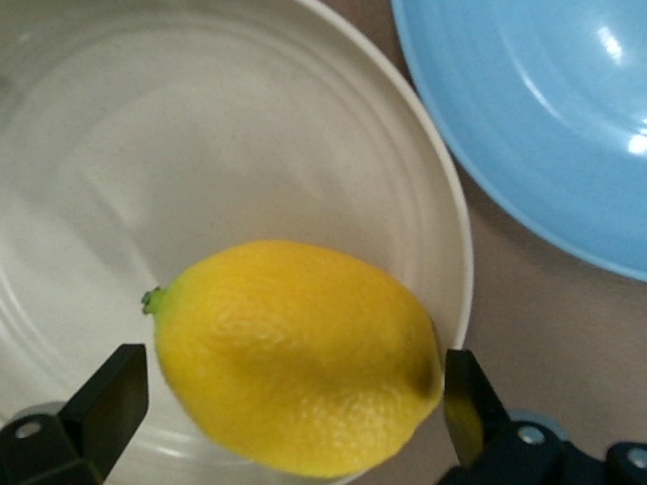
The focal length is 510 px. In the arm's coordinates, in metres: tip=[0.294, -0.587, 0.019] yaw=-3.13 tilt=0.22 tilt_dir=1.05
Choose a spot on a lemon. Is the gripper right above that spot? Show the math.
Lemon: pixel (301, 356)
Going straight down, the gripper lands at: (297, 372)
Gap right in the image ≈ 0.006 m
Gap up in the image ≈ 0.025 m
Image right, in the arm's axes = (cos(yaw), sin(yaw)) = (cos(-3.13), sin(-3.13)) = (-1.000, -0.012)
Image up, in the arm's axes = (-sin(yaw), cos(yaw)) = (0.012, -1.000)
Move = gap right · image right + gap up · image up = 0.006 · (-1.000, -0.012) + 0.025 · (0.012, -1.000) = (-0.006, -0.025) m
Goal = tip + move = (0.294, -0.587) + (-0.006, -0.025) = (0.288, -0.612) m
Length of the move = √((-0.006)² + (-0.025)²) = 0.026 m
Lined up (within 0.02 m)? 0.026 ≥ 0.02, so no
